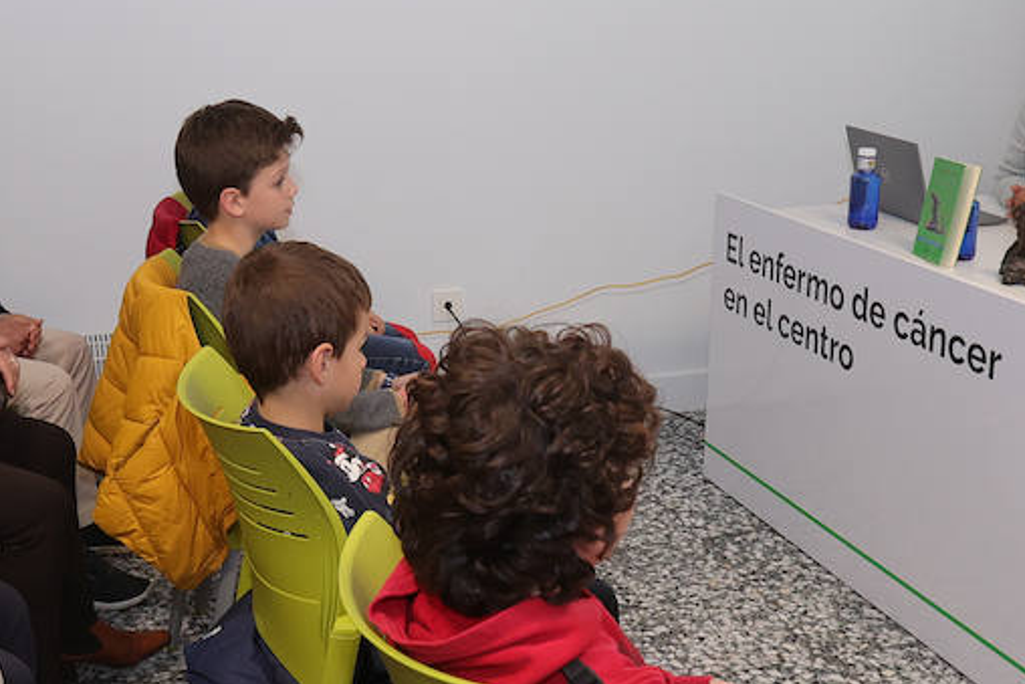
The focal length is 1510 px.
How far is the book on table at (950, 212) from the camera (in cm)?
305.7
